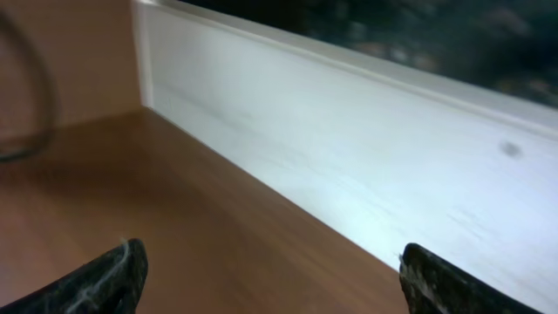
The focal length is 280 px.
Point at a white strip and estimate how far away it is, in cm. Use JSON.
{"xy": [411, 156], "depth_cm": 50.9}
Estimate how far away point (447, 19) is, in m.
0.45
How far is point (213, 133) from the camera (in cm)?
87.0
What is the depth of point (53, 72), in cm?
79.7
